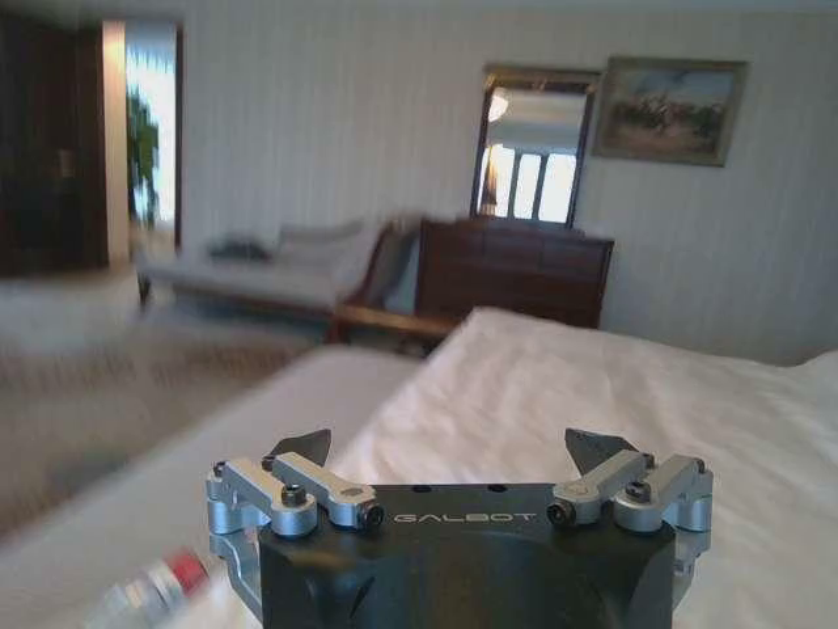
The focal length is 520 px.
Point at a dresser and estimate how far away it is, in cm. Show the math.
Pixel: (540, 269)
Endpoints: (419, 264), (606, 277)
Size in the image = √((606 - 419)² + (277 - 264)²) = 187 px
Real size ≈ 113.2 cm
Distance from the camera = focal length × real size / size in the image = 520 × 113.2 / 187 = 314.8 cm
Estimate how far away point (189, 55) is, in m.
3.853
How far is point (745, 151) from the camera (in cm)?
314.6
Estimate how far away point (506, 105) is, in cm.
337.7
